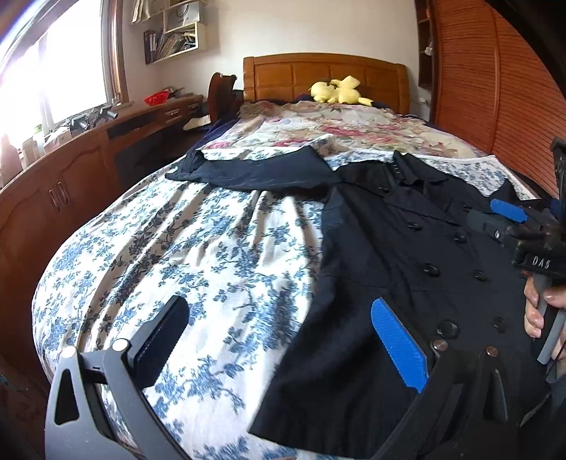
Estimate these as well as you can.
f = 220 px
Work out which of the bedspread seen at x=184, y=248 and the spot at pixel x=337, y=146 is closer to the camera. bedspread seen at x=184, y=248
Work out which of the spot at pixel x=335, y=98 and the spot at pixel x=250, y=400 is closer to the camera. spot at pixel x=250, y=400
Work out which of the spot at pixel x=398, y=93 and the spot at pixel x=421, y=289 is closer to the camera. spot at pixel x=421, y=289
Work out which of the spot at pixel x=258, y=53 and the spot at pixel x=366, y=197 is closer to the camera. spot at pixel x=366, y=197
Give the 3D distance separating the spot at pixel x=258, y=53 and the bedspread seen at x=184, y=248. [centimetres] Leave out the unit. 194.4
